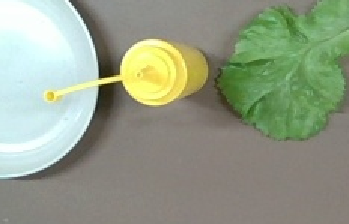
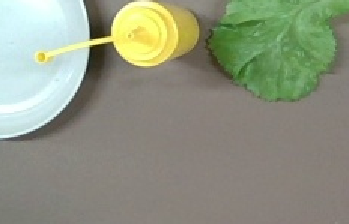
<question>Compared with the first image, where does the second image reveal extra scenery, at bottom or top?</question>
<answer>bottom</answer>
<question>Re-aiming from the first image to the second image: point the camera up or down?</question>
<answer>down</answer>
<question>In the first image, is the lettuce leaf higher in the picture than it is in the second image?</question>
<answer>no</answer>
